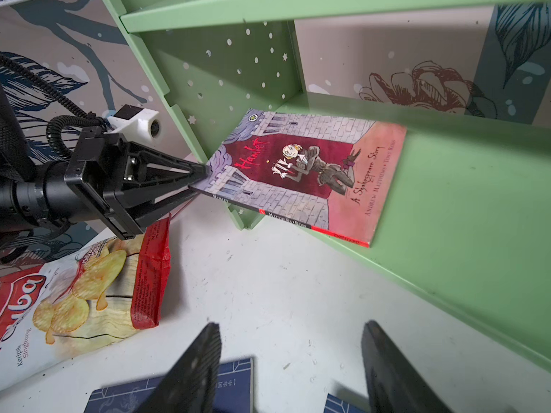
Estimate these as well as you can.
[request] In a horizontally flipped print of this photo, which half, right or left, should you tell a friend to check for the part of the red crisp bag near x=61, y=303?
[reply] right
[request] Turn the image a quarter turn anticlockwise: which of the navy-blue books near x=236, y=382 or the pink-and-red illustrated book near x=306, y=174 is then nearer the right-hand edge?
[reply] the navy-blue books
